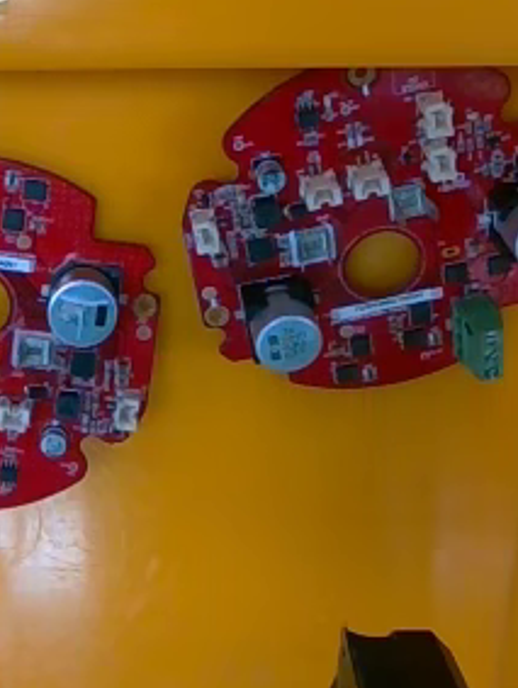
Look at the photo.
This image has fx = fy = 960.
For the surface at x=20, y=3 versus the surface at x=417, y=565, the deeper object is the surface at x=417, y=565.
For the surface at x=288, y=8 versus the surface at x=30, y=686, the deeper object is the surface at x=30, y=686.
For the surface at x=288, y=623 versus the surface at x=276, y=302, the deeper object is the surface at x=288, y=623.
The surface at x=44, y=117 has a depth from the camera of 21.7 cm.
